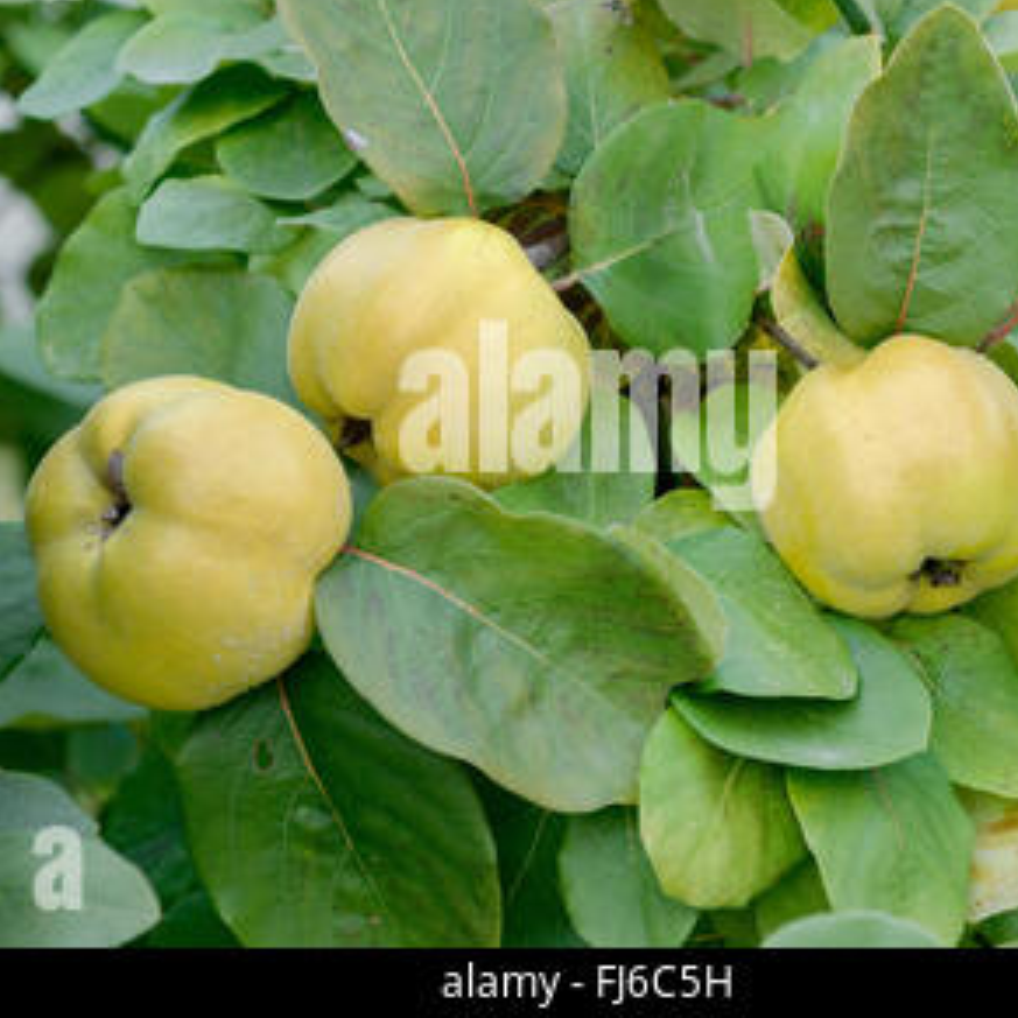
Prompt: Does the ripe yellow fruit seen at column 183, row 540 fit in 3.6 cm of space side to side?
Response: Nope

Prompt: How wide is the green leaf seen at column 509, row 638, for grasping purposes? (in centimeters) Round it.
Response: 6 cm

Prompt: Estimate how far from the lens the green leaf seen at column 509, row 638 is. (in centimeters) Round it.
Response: 65 cm

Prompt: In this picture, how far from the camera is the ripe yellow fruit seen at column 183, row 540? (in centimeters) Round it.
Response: 64 cm

